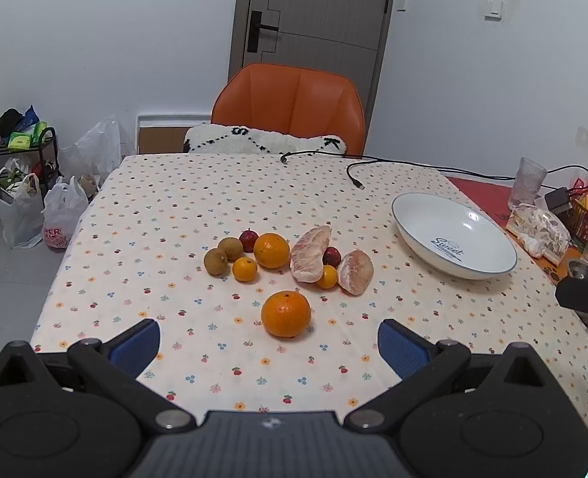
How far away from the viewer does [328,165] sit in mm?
655

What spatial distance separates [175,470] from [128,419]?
18 millimetres

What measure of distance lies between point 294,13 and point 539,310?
1.737 meters

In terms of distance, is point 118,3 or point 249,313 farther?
point 118,3

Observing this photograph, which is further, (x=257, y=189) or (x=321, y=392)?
(x=257, y=189)

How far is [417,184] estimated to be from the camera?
2.171 feet

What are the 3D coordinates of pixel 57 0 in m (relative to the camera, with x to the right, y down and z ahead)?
(-1.190, -1.253, 1.033)

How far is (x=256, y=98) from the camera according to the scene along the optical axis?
0.977m

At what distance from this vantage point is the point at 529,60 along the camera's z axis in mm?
816

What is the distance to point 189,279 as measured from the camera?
0.325 m

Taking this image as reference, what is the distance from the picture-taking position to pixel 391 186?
0.617 metres

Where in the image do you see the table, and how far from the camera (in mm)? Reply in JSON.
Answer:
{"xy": [167, 196], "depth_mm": 461}

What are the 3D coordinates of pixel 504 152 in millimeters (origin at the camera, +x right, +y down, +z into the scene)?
(786, -320, 1018)

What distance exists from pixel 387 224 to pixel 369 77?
163.0 centimetres

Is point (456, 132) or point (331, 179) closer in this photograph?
point (331, 179)

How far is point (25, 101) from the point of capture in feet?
4.177

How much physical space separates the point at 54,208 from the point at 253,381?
144.2 centimetres

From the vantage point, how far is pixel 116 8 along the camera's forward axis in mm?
1199
